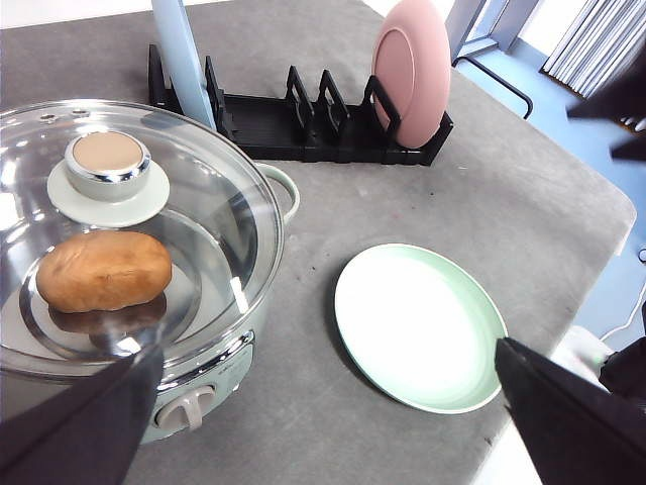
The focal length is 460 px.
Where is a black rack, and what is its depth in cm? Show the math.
Position in the image: (288, 128)
Edge pixels: (322, 159), (331, 76)
Apparent size = sqrt((331 - 322)^2 + (159 - 76)^2) = 83 px
True size ≈ 12.0 cm
Distance from the camera = focal length * true size / apparent size = 460 * 12.0 / 83 = 66.5 cm
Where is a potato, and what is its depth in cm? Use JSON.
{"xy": [102, 270], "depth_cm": 33.5}
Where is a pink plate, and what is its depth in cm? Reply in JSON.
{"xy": [411, 60], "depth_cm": 58.7}
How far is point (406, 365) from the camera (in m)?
0.475
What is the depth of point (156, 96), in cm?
55.0
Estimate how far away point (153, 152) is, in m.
0.394
